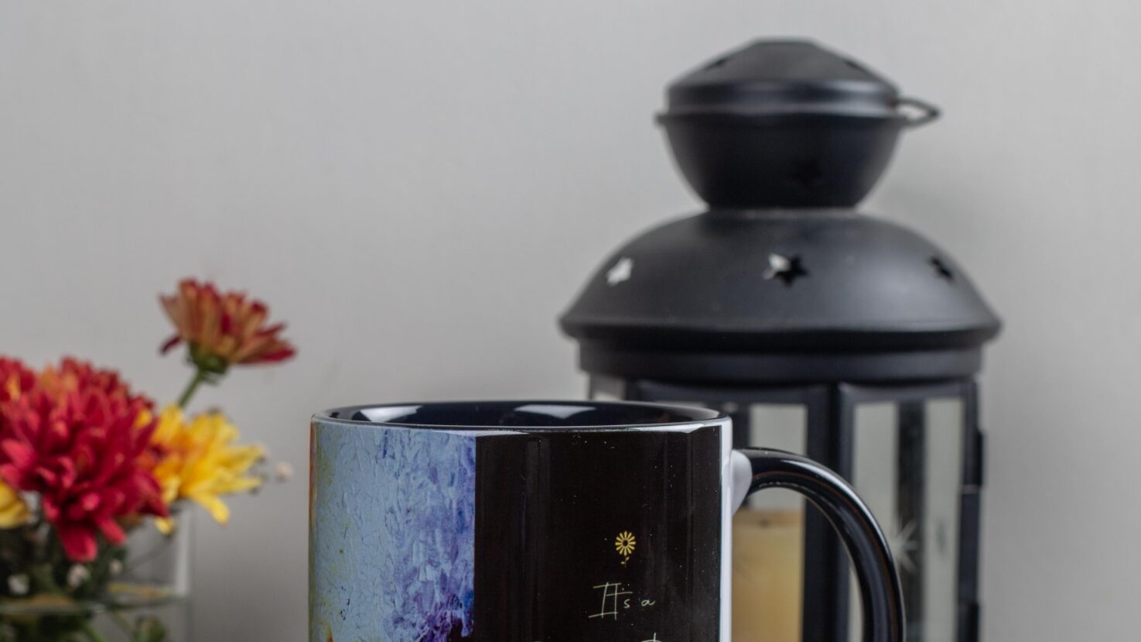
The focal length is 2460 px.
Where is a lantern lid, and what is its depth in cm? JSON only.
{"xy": [779, 300], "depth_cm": 65.3}
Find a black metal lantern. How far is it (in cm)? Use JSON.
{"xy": [811, 373], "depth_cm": 65.8}
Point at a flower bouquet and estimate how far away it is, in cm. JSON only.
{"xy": [60, 551], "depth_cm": 68.6}
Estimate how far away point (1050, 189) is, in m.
0.759
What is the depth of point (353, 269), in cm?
77.3
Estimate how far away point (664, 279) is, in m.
0.667
